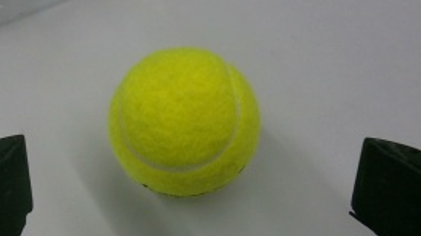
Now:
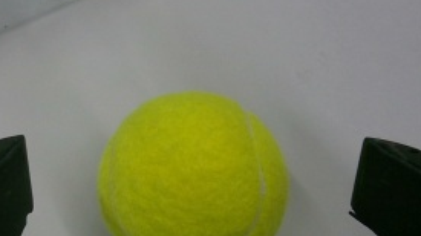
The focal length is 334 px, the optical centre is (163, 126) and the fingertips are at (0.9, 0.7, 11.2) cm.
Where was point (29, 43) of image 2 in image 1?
[42, 28]
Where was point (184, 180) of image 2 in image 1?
[178, 99]
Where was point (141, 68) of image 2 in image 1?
[139, 48]
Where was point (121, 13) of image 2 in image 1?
[121, 4]
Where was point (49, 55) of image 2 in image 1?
[59, 38]
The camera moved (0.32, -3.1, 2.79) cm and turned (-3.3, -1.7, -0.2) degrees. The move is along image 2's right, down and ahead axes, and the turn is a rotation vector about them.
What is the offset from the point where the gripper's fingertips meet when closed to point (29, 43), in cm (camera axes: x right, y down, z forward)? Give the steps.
In image 1: (42, 28)
Lens distortion: small
With the camera's turn undone = (42, 28) rotated by (3.3, 1.7, 0.2) degrees = (51, 7)
Shift in y = 7 - 43 = -36 px
Pixels from centre = 7 - 126 = -119 px
Depth = (focal length * move down - pixels from centre * move ahead) / shift = (334 * (-3.1) - (-119) * 2.79) / (-36) = (-1035.4 - (-332.01)) / (-36) = -703.39 / (-36) = 19.5 cm
Right of the camera = (x - centre x) * depth / focal length = (29 - 163) * 19.5 / 334 = -7.8 cm
Down from the camera = (y - centre y) * depth / focal length = (43 - 126) * 19.5 / 334 = -4.8 cm
Offset = (right, down, depth) - fingertips = (-7.8, -4.8, 19.5) - (0.9, 0.7, 11.2) = (-8.7, -5.5, 8.3) cm
Is that point where the fingertips would close? no
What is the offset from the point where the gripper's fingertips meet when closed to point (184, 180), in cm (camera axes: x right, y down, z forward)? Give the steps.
In image 1: (178, 99)
Lens distortion: small
With the camera's turn undone = (178, 99) rotated by (3.3, 1.7, 0.2) degrees = (188, 80)
Shift in y = 80 - 180 = -100 px
Pixels from centre = 80 - 126 = -46 px
Depth = (focal length * move down - pixels from centre * move ahead) / shift = (334 * (-3.1) - (-46) * 2.79) / (-100) = (-1035.4 - (-128.34)) / (-100) = -907.06 / (-100) = 9.1 cm
Right of the camera = (x - centre x) * depth / focal length = (184 - 163) * 9.1 / 334 = 0.6 cm
Down from the camera = (y - centre y) * depth / focal length = (180 - 126) * 9.1 / 334 = 1.5 cm
Offset = (right, down, depth) - fingertips = (0.6, 1.5, 9.1) - (0.9, 0.7, 11.2) = (-0.3, 0.8, -2.1) cm
Is that point where the fingertips would close? yes
